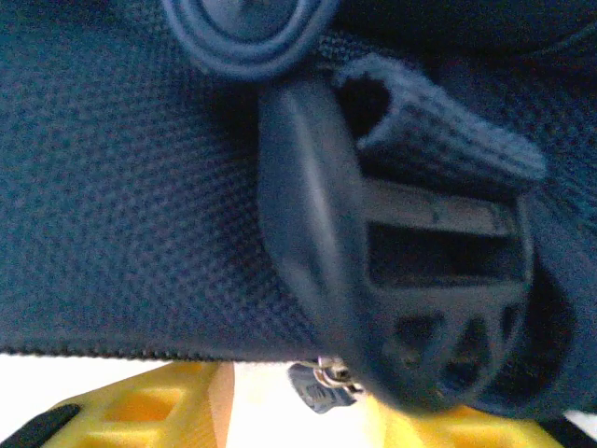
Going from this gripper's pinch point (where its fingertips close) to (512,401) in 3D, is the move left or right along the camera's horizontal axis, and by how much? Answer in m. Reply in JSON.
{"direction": "right", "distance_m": 0.033}

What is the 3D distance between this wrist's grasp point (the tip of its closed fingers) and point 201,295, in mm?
53

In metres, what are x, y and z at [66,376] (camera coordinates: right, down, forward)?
(-0.112, 0.072, 0.176)

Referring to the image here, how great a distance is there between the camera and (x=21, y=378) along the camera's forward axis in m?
0.176

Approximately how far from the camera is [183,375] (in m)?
0.075

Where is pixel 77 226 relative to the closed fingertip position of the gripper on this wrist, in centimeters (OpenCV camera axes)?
(-2.8, -3.6, -4.8)

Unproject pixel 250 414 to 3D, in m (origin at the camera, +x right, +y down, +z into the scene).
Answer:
(-0.022, 0.085, 0.167)

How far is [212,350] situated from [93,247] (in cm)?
2.1

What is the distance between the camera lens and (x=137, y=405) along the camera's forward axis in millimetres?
70

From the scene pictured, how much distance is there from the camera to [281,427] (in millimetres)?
164

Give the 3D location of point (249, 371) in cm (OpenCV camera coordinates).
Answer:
(-2.3, 6.8, 17.3)

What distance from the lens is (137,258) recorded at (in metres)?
0.047

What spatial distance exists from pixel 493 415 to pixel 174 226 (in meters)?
0.058

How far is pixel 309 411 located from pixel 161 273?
5.64 inches

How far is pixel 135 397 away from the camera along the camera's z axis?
0.069 metres

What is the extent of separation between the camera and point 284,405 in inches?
6.59

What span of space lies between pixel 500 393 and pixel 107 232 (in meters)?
0.064

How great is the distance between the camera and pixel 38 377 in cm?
17.6

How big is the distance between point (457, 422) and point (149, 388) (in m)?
0.055

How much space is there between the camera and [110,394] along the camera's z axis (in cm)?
6.7
